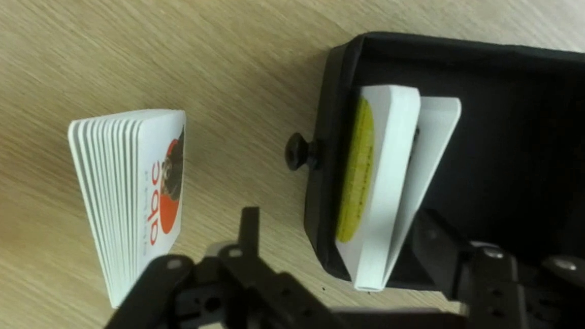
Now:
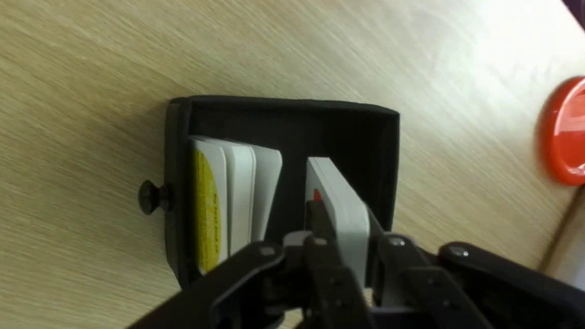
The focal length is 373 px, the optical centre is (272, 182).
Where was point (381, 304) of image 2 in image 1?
on the gripper
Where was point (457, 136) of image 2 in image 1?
out of view
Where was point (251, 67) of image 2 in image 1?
[434, 12]
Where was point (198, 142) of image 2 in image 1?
[364, 88]
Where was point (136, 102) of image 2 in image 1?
[296, 48]
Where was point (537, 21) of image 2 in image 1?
out of view
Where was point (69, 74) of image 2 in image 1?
[233, 15]
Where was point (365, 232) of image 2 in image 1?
on the gripper
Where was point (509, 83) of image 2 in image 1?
out of view
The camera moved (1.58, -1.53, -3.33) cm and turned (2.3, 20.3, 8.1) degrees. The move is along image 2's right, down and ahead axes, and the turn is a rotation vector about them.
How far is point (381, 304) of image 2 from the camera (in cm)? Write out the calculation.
Match in image 1: it moves with the camera, so can't triangulate
Estimated depth ≈ 12.6 cm
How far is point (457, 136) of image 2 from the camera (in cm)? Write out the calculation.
Match in image 1: out of view, so can't triangulate
Estimated depth ≈ 39.4 cm
